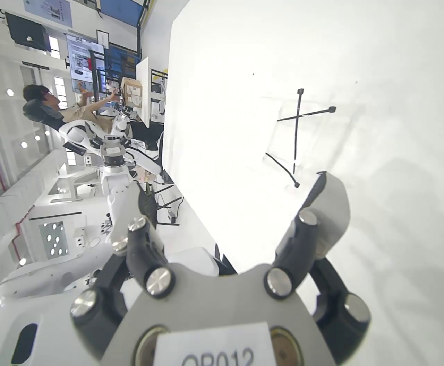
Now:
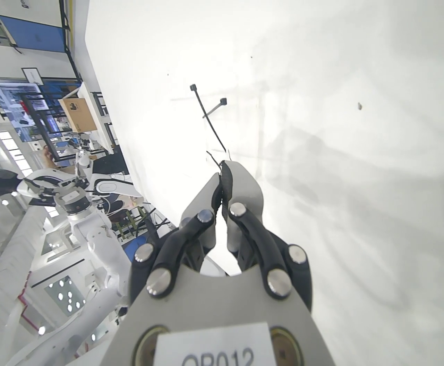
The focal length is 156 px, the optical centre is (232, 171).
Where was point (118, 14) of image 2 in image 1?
[226, 14]
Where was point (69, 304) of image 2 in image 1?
[53, 248]
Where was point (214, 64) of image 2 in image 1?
[312, 79]
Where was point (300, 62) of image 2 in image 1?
[411, 101]
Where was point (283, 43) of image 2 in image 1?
[398, 82]
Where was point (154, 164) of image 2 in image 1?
[196, 147]
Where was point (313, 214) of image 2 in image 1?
[370, 236]
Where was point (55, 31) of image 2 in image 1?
[135, 7]
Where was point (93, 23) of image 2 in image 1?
[192, 13]
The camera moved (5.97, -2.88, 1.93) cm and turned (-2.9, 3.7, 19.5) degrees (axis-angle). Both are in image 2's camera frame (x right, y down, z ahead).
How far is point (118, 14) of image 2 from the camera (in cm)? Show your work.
Same point in image 1: (226, 14)
Lens distortion: small
With the camera's turn undone = (226, 14) rotated by (2.9, -3.7, -19.5) degrees = (158, 8)
Shift in x = 158 - 118 = 40 px
Pixels from centre = 158 - 232 = -74 px
Depth = (focal length * move right - pixels from centre * move ahead) / shift = (156 * 5.97 - (-74) * 1.93) / 40 = (931.32 - (-142.82)) / 40 = 1074.14 / 40 = 26.9 cm
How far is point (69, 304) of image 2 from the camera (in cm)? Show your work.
Same point in image 1: (53, 248)
Lens distortion: small
With the camera's turn undone = (53, 248) rotated by (2.9, -3.7, -19.5) degrees = (72, 302)
Shift in x = 72 - 69 = 3 px, too small to triangulate
Estimated depth ≈ 329.5 cm
